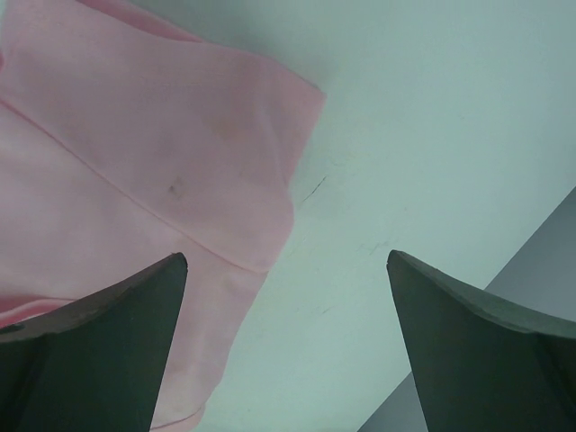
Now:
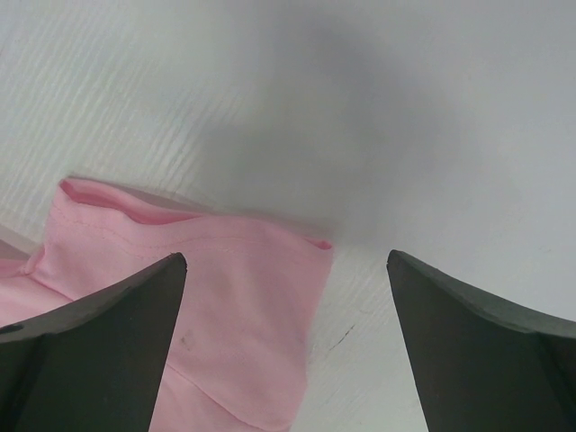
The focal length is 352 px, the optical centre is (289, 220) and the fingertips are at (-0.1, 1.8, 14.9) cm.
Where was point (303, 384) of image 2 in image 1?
[289, 228]
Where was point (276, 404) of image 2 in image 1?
[264, 247]
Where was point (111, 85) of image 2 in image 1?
out of view
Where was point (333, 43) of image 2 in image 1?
out of view
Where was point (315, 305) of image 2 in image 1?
[300, 153]
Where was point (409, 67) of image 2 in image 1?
out of view
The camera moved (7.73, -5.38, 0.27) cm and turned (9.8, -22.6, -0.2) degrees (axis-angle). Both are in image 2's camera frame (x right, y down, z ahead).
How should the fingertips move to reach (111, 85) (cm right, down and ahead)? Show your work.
Match in image 1: out of view, so can't triangulate
Estimated depth ≈ 16.3 cm
Right of the camera = (x - centre x) × depth / focal length = (111 - 289) × 16.3 / 352 = -8.2 cm
Down from the camera = (y - centre y) × depth / focal length = (85 - 220) × 16.3 / 352 = -6.3 cm
From the fingertips = (right, down, depth) - fingertips = (-8.2, -6.3, 16.3) - (-0.1, 1.8, 14.9) = (-8.1, -8.1, 1.4) cm
Would closing now pinch that exact spot? no
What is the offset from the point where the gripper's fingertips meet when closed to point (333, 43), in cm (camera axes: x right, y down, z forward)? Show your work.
Match in image 1: out of view, so can't triangulate
Estimated depth ≈ 16.4 cm
Right of the camera = (x - centre x) × depth / focal length = (333 - 289) × 16.4 / 352 = 2.0 cm
Down from the camera = (y - centre y) × depth / focal length = (43 - 220) × 16.4 / 352 = -8.2 cm
From the fingertips = (right, down, depth) - fingertips = (2.0, -8.2, 16.4) - (-0.1, 1.8, 14.9) = (2.1, -10.0, 1.5) cm
Would closing now pinch that exact spot? no
